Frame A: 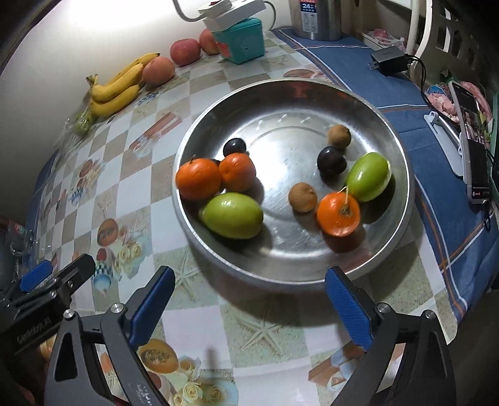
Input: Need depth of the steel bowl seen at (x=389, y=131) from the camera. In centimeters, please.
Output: ~14.3 cm
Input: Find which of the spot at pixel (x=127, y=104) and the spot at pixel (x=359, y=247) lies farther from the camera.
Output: the spot at pixel (x=127, y=104)
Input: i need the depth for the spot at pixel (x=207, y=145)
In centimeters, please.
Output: ~20.3 cm
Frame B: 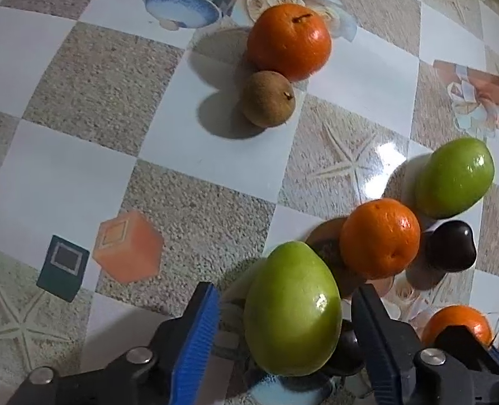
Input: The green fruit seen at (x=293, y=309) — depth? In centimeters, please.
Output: ~11.6 cm
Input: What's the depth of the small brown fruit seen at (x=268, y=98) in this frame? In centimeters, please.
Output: ~14.2 cm
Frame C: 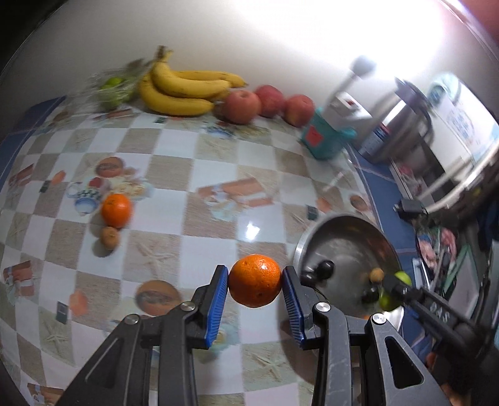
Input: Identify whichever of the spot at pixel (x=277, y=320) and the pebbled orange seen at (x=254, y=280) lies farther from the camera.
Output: the spot at pixel (x=277, y=320)
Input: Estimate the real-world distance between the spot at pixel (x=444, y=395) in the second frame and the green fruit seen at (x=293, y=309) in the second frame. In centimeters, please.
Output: ~6.4 cm
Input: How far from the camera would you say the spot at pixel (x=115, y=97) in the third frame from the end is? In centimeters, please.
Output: ~30.2 cm
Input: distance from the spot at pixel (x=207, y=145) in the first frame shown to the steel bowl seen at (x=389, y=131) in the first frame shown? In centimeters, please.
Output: ~20.0 cm
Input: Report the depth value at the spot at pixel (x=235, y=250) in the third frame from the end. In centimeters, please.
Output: ~16.0 cm
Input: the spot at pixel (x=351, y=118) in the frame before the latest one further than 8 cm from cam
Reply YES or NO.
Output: YES
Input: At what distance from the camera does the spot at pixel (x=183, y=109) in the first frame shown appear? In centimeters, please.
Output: ~25.5 cm
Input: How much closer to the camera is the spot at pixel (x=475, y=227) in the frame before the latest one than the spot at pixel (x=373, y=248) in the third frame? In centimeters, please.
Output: 10.6 cm
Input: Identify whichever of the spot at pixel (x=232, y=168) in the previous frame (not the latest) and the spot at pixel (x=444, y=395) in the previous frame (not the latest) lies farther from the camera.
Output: the spot at pixel (x=232, y=168) in the previous frame (not the latest)
